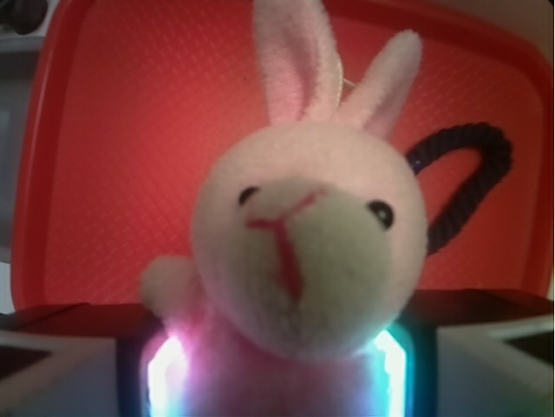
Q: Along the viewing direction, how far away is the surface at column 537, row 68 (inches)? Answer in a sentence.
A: The surface at column 537, row 68 sits 8.1 in from the camera.
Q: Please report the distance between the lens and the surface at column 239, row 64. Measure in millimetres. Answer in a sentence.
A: The distance between the lens and the surface at column 239, row 64 is 203 mm.
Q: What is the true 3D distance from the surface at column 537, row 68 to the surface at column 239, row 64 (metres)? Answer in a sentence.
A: The surface at column 537, row 68 and the surface at column 239, row 64 sit about 0.246 m from each other.
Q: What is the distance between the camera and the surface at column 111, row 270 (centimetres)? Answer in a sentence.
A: The surface at column 111, row 270 lies at roughly 20.6 cm from the camera.
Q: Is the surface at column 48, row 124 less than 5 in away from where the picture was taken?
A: No.
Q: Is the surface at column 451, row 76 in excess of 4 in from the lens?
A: Yes.
